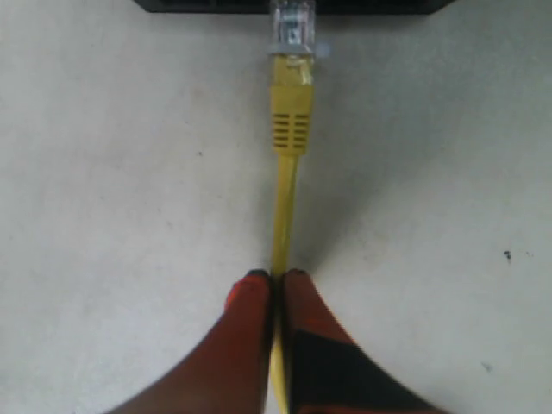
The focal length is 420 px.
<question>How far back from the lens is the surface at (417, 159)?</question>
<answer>13.2 centimeters</answer>
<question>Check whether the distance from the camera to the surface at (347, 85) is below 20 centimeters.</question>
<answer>yes</answer>
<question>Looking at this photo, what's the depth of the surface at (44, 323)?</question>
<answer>13.7 centimeters</answer>
